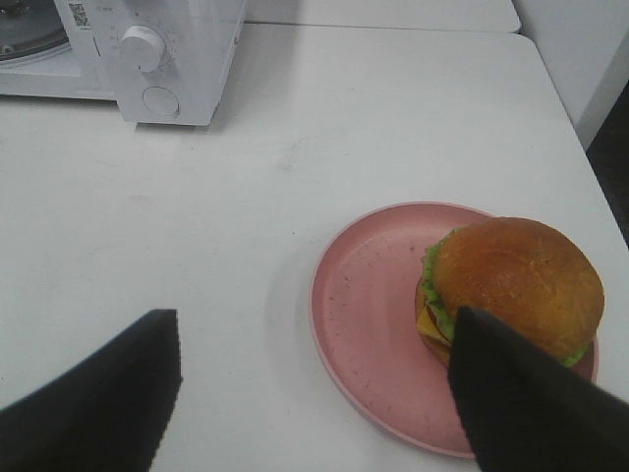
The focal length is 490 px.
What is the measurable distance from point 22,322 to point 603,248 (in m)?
0.50

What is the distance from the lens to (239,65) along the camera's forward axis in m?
0.62

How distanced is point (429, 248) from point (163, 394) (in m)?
0.29

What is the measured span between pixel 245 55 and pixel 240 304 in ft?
1.21

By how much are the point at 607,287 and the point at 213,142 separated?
0.40 metres

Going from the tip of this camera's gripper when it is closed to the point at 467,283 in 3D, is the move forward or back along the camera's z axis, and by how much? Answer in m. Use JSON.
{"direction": "forward", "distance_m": 0.195}

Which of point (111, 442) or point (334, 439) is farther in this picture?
point (334, 439)

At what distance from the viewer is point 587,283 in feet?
0.97

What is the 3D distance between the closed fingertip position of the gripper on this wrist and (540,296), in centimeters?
21.6

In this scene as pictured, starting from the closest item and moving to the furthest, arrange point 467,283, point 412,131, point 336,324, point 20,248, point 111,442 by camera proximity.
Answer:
point 111,442 < point 467,283 < point 336,324 < point 20,248 < point 412,131

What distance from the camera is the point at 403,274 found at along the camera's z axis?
1.362 ft

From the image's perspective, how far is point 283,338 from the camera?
382 millimetres

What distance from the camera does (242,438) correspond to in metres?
0.33

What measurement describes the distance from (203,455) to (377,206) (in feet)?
0.85

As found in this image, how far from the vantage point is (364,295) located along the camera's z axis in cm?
40.1

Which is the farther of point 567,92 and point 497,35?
point 497,35

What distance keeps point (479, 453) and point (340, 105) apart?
0.50 m

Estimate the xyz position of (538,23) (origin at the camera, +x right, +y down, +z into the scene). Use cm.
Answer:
(29.9, -25.9, 66.4)

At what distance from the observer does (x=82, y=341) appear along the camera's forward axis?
1.241ft

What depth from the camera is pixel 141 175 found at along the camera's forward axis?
49.5 centimetres

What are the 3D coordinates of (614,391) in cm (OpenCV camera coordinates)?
(21.8, 12.7, 36.1)

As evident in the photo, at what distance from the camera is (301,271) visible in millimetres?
422

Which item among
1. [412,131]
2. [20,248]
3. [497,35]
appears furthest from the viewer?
[497,35]

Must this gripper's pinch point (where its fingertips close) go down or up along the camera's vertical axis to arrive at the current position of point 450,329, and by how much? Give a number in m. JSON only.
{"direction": "down", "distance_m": 0.042}

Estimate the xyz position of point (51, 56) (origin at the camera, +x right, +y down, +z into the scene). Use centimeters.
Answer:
(-28.6, -17.4, 53.9)

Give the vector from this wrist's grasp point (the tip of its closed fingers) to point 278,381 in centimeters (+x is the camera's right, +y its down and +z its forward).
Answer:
(-2.7, 8.9, 24.0)

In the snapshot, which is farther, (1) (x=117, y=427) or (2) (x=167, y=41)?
(2) (x=167, y=41)
